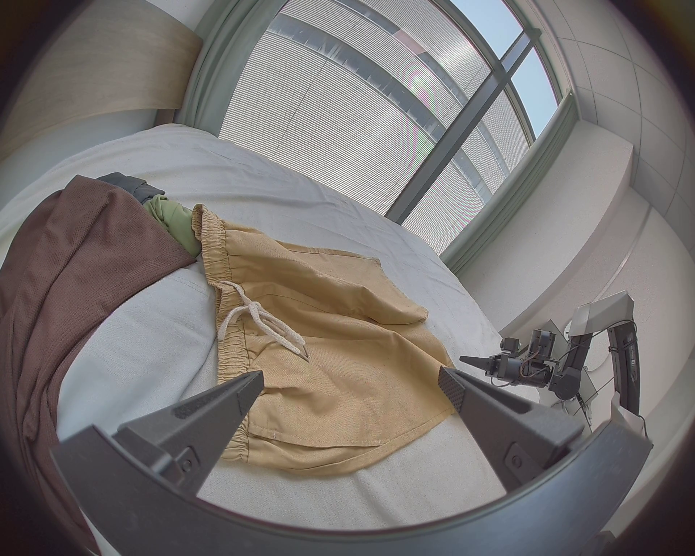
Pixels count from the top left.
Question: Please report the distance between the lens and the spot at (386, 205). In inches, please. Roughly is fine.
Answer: 56 in

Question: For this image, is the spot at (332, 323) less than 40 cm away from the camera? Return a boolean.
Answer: true

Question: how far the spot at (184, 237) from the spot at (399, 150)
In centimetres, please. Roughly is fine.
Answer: 141 cm

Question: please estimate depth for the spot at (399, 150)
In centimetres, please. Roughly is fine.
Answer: 115 cm

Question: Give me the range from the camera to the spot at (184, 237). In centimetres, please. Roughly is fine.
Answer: 20 cm

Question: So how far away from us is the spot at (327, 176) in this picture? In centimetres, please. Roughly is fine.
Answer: 115 cm

